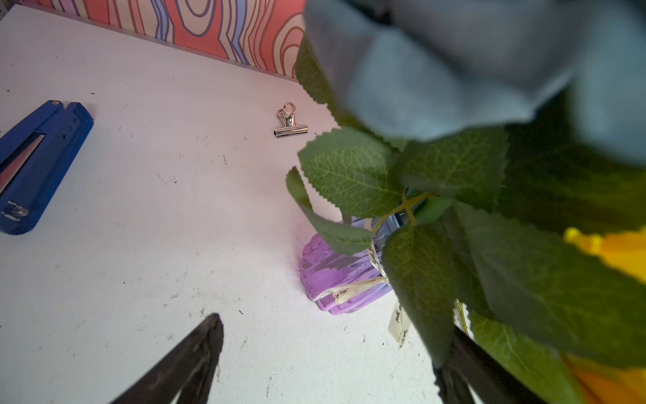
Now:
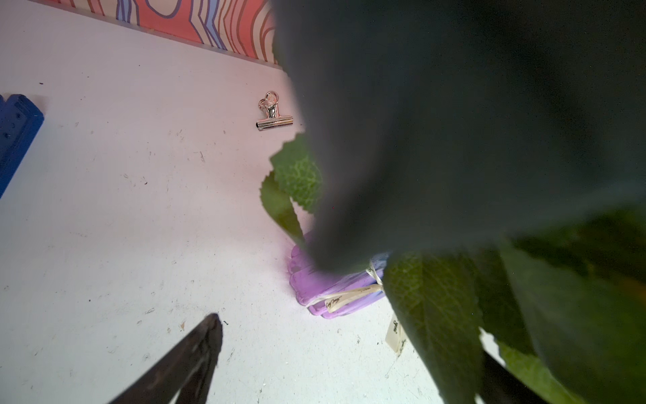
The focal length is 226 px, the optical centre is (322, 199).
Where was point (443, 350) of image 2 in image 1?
[425, 302]
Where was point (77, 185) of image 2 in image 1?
[118, 181]
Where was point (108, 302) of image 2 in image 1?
[139, 285]
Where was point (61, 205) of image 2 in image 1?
[104, 198]
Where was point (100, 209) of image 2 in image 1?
[136, 203]
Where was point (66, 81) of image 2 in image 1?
[112, 92]
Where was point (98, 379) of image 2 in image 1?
[129, 352]
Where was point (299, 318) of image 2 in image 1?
[308, 313]
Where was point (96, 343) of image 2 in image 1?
[128, 321]
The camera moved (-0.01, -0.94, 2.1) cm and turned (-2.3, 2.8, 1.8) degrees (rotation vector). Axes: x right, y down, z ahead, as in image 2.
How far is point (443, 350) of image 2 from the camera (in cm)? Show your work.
Match in image 1: (425, 302)
Lens distortion: small, but non-square pixels can throw off triangulation
Estimated depth ≈ 6.4 cm
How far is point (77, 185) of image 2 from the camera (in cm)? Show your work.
Match in image 1: (118, 181)
Lens distortion: small
With the camera's turn undone = (118, 181) rotated by (2.3, -2.8, -1.8) degrees = (96, 178)
Parallax in x = 96 - 77 = 19 px
Pixels from centre = 96 - 322 = -226 px
Depth = (focal length * move right - pixels from centre * move ahead) / parallax = (226 * (-0.01) - (-226) * 2.1) / 19 = (-2.26 - (-474.6)) / 19 = 472.34 / 19 = 24.9 cm
